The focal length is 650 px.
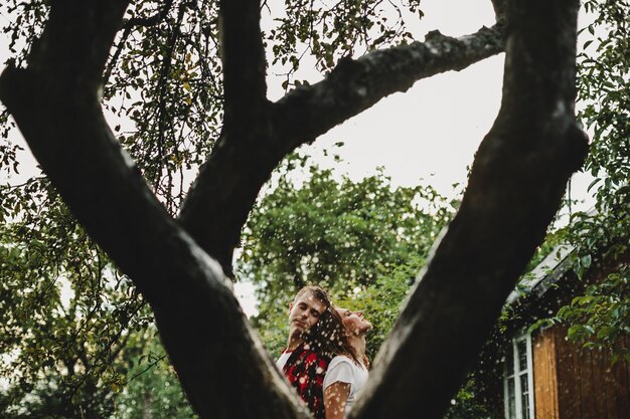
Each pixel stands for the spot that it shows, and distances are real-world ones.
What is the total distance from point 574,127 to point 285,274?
2910 centimetres

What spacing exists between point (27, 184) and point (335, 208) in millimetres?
24392

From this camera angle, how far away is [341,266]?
30375 millimetres

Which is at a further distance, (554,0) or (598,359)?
(598,359)

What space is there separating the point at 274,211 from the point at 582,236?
23.7 meters

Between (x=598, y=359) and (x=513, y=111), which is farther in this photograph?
(x=598, y=359)

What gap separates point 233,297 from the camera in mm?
2291

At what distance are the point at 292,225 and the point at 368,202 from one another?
13.3 feet

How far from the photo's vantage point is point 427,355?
2113mm

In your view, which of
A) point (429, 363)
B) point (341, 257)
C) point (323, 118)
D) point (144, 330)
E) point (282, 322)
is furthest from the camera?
point (341, 257)

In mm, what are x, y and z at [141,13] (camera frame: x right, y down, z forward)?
(-1738, -1965, 6504)

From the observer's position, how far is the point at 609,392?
1211 cm

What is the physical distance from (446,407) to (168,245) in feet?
3.61

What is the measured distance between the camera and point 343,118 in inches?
111

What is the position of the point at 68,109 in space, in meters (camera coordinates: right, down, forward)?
(-0.82, -0.33, 2.16)

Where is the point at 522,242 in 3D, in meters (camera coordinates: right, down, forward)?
(0.70, 0.11, 2.20)

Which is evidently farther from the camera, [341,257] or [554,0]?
[341,257]

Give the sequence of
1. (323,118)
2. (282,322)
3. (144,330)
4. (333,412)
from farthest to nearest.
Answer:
(282,322)
(144,330)
(333,412)
(323,118)

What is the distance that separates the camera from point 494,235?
215 centimetres

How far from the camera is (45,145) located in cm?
218

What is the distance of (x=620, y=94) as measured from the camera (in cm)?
610

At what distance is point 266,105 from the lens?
263 centimetres

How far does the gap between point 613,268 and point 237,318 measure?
39.9 ft
